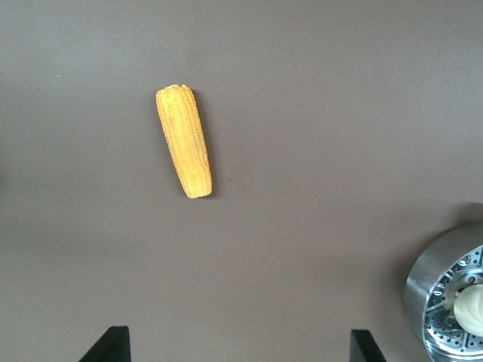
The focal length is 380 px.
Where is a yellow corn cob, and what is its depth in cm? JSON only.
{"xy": [176, 103], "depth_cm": 48.8}
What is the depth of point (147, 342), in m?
0.616
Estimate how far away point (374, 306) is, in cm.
60.0
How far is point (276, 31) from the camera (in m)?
0.509
